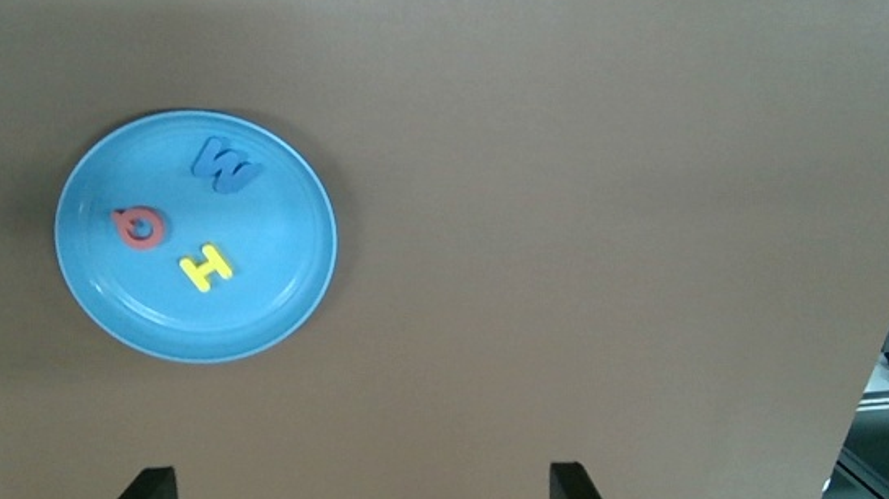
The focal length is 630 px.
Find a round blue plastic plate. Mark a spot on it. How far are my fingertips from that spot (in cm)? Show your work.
Where the fingertips would meet: pixel (366, 472), depth: about 16.4 cm
Round blue plastic plate: pixel (232, 194), depth: about 47.0 cm
Forward = object depth - fingertip depth = 47.0 - 16.4 = 30.6 cm
Right of the fingertips: about -12.0 cm
Down from the fingertips: about -9.5 cm
Straight-line distance = sqrt(forward^2 + right^2 + down^2) = sqrt(30.6^2 + (-12.0)^2 + (-9.5)^2) = 34.2 cm
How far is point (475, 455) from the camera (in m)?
0.617
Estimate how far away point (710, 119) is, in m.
0.531
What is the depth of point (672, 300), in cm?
59.4
